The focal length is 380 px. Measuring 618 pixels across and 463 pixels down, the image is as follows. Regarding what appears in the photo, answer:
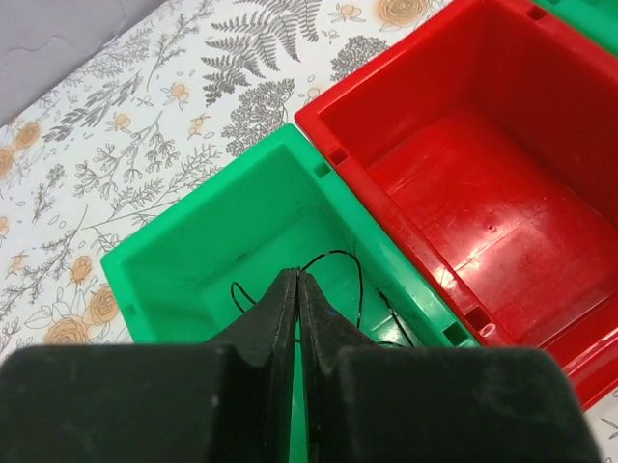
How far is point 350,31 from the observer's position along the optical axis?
29.5 centimetres

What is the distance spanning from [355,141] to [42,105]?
32.4 centimetres

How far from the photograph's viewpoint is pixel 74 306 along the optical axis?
281 mm

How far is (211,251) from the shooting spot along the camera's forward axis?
220 millimetres

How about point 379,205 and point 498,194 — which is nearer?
point 379,205

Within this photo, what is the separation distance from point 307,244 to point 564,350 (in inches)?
5.71

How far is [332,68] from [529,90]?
142 millimetres

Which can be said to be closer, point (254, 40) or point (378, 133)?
point (378, 133)

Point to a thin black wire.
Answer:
(361, 285)

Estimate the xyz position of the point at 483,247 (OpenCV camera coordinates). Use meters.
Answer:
(0.105, 0.007, 0.218)

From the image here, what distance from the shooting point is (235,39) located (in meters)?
0.324

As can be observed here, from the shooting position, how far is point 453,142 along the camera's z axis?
0.792ft

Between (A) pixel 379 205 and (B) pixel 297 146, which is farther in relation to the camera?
(B) pixel 297 146

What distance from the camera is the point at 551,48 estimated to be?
17.0 cm

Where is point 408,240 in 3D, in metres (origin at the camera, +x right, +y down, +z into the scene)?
(0.044, 0.002, 0.154)

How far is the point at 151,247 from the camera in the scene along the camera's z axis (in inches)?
7.42

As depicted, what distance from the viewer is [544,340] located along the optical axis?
0.642 ft

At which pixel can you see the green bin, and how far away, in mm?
[193, 197], 188 mm

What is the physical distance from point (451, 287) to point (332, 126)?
10.1 centimetres
